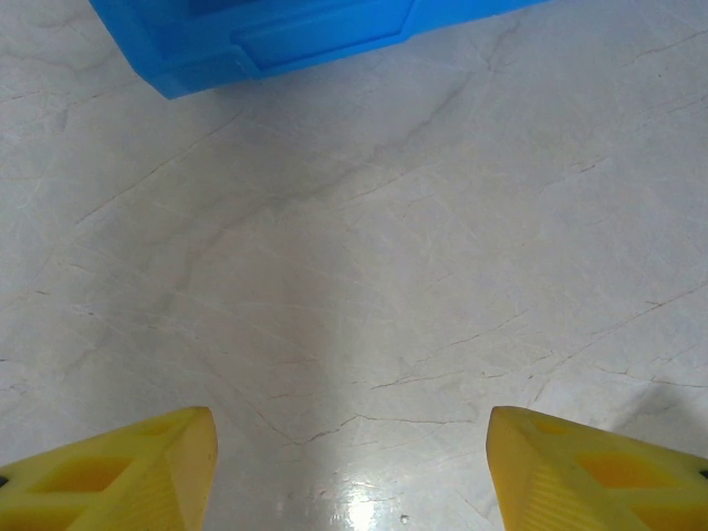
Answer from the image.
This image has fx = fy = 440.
From where this photo was taken, how far away is the point at (594, 56) (m)?
Answer:
0.218
At what distance from the camera does the point at (659, 180) appear (m)?
Answer:
0.221
Give the depth of the point at (128, 420) relative to the camera. I need it in m.
Answer:
0.224
So how far away from us is the point at (331, 409) in this picture (m)?
Answer:
0.225
Can you tell how far the point at (419, 104) is from the camera (m)?
Answer:
0.219
Please compute the straight-line distance between the point at (659, 180) and the point at (154, 406). I need it in m.
Answer:
0.286
